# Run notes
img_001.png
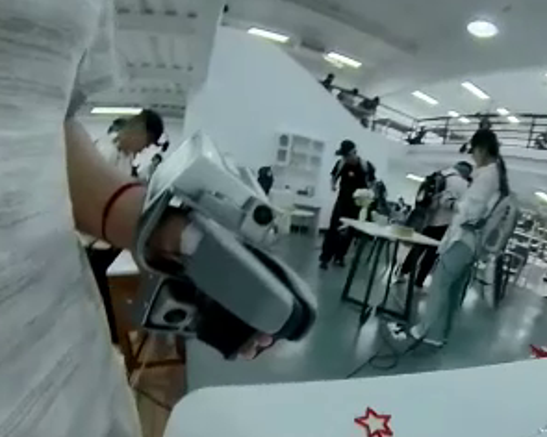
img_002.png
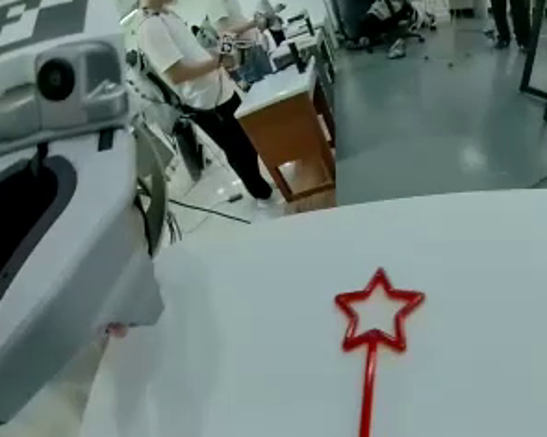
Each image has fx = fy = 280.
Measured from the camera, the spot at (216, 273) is 0.2 metres away.
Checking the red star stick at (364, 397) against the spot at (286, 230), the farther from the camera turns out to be the spot at (286, 230).
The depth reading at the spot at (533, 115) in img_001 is 3.8 metres.
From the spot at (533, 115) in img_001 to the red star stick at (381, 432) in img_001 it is 6.0 metres.
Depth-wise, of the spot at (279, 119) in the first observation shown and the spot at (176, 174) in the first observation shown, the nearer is the spot at (176, 174) in the first observation shown.
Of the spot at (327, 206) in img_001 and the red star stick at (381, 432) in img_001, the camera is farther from the spot at (327, 206) in img_001.
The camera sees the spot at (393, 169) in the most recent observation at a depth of 1.5 metres.
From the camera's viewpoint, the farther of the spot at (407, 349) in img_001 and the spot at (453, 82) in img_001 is the spot at (453, 82) in img_001.
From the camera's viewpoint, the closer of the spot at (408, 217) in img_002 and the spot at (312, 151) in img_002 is the spot at (408, 217) in img_002.
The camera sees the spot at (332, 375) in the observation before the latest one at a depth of 1.5 metres.
